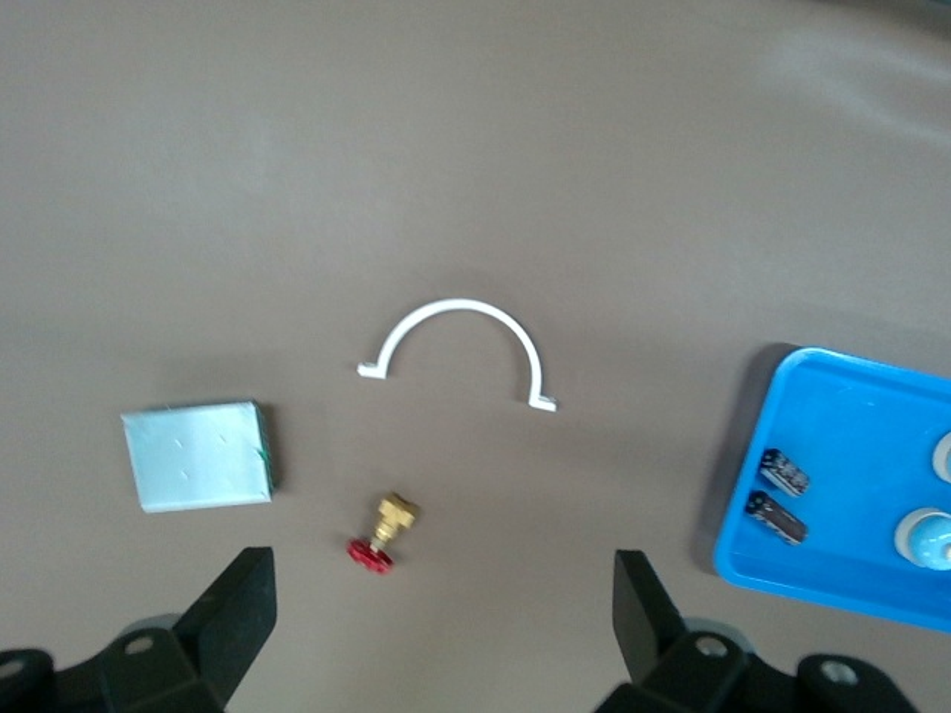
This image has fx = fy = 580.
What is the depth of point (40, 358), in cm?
57.7
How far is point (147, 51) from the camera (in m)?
0.53
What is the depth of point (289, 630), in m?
0.63
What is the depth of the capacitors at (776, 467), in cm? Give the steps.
Real size ≈ 5.4 cm
Edge pixels: (763, 455), (802, 491)
Size in the image = √((802 − 763)² + (491 − 455)²) = 53 px
Distance from the camera = focal length × real size ÷ size in the image = 580 × 5.4 ÷ 53 = 59.1 cm
